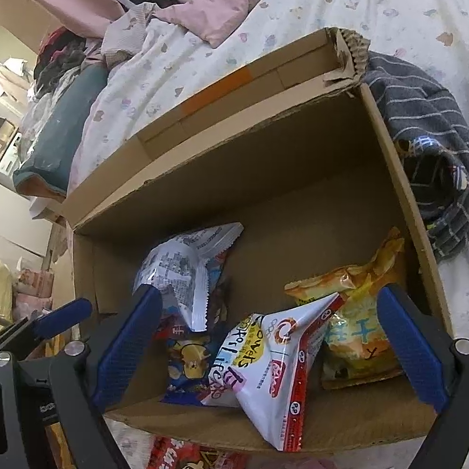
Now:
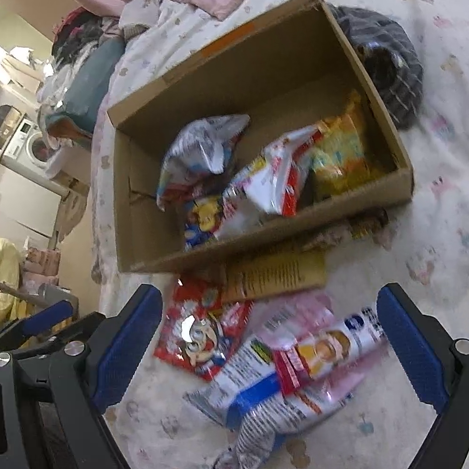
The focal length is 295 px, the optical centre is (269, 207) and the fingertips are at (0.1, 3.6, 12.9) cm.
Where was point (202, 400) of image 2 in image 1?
out of view
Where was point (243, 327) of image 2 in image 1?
out of view
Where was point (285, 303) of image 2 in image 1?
[285, 463]
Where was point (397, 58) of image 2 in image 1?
[460, 172]
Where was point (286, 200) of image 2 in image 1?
[290, 425]
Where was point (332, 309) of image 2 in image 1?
out of view
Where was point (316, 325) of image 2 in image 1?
out of view
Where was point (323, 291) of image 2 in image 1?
[327, 457]
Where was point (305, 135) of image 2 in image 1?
[319, 310]
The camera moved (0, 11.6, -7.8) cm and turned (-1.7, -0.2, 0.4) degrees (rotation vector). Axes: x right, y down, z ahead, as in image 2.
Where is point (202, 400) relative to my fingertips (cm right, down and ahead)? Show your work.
Same point in image 1: out of view, so can't triangulate
Depth ≈ 19.9 cm
Right of the camera ≈ -5.5 cm
Down from the camera ≈ 15.8 cm
Offset = (right, down, depth) - fingertips = (-5.5, 15.8, 19.9) - (0.1, 3.6, 12.9) = (-5.6, 12.2, 7.0) cm
Between the fingers? no
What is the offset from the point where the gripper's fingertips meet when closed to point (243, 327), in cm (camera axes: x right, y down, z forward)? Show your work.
Same point in image 1: out of view, so can't triangulate
Depth ≈ 26.1 cm
Right of the camera ≈ -2.5 cm
Down from the camera ≈ 11.3 cm
Offset = (right, down, depth) - fingertips = (-2.5, 11.3, 26.1) - (0.1, 3.6, 12.9) = (-2.6, 7.7, 13.2) cm
Between the fingers? no
